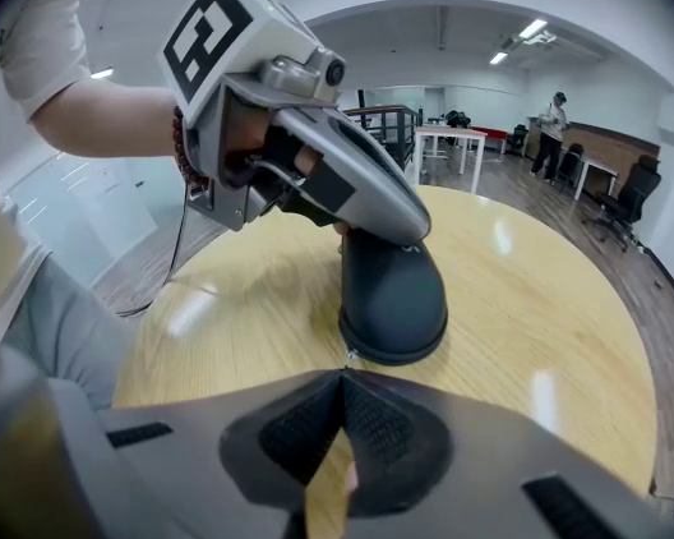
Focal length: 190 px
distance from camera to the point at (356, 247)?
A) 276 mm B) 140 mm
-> B) 140 mm
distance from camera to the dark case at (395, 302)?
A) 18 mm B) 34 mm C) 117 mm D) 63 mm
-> C) 117 mm
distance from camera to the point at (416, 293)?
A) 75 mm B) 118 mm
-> B) 118 mm
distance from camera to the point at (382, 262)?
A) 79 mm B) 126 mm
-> B) 126 mm
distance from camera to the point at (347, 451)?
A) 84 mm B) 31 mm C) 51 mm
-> A) 84 mm
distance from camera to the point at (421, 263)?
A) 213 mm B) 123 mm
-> B) 123 mm
